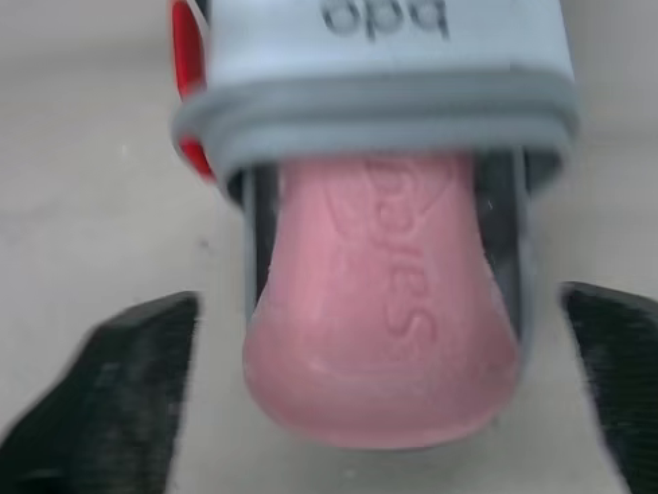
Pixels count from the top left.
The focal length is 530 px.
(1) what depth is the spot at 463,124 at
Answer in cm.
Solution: 8.8cm.
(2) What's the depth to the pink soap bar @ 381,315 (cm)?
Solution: 8.4cm.
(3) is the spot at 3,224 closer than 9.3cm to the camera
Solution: No.
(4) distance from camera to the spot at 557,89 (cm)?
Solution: 8.9cm.
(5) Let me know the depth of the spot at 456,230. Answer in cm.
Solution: 8.7cm.
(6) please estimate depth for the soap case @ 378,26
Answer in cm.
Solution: 9.1cm.
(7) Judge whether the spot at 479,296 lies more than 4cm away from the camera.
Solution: Yes.
